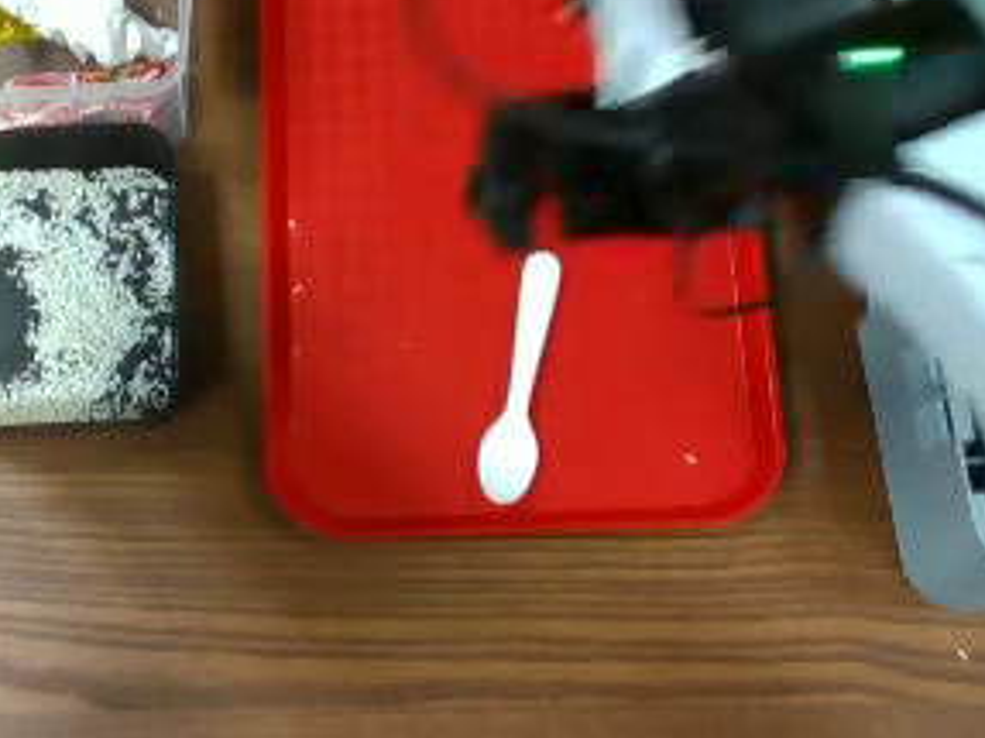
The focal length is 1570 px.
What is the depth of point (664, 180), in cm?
64.1
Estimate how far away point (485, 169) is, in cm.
71.5
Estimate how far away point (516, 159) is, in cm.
66.3
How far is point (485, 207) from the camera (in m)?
0.718
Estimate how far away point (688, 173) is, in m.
0.627
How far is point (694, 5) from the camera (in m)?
0.585
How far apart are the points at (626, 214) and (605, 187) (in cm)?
1.5
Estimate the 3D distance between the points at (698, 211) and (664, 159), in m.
0.030
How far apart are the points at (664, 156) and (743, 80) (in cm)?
5.4
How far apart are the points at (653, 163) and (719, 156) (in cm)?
4.2
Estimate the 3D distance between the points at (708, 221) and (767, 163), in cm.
15.2
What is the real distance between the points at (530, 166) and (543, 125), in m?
0.020
